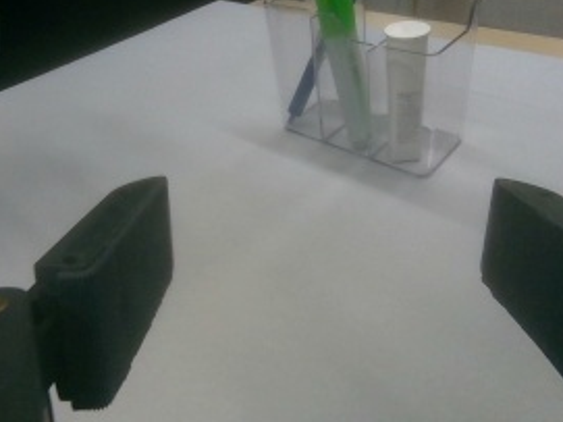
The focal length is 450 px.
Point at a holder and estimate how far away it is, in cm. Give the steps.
Location: (325, 117)
Edges: (275, 67), (469, 87)
Span in the image = √((469 - 275)² + (87 - 67)²) = 195 px
Real span ≈ 13.4 cm
Depth = focal length · real span / span in the image = 450 · 13.4 / 195 = 30.9 cm
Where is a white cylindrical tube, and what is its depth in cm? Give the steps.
Location: (408, 32)
Edges: (407, 21), (407, 161)
Span in the image = 161 - 21 = 140 px
Real span ≈ 8.6 cm
Depth = focal length · real span / span in the image = 450 · 8.6 / 140 = 27.6 cm
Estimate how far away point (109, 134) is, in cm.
39.4
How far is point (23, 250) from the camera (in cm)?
28.7
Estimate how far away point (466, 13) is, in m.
0.274
